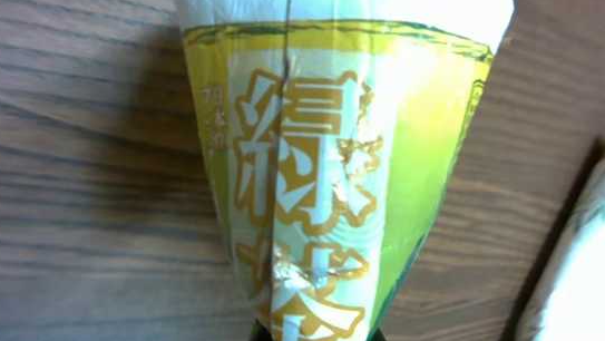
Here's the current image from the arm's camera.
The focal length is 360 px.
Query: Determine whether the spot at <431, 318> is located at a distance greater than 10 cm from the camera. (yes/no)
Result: yes
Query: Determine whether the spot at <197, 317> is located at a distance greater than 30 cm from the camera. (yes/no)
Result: no
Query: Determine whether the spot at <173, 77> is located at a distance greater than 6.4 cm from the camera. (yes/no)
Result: yes
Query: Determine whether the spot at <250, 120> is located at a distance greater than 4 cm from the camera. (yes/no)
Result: yes
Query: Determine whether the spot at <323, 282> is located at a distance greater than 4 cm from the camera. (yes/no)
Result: yes
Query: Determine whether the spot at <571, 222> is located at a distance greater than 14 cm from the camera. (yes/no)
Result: yes
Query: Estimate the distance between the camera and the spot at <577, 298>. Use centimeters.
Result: I'd say 21.9 cm.
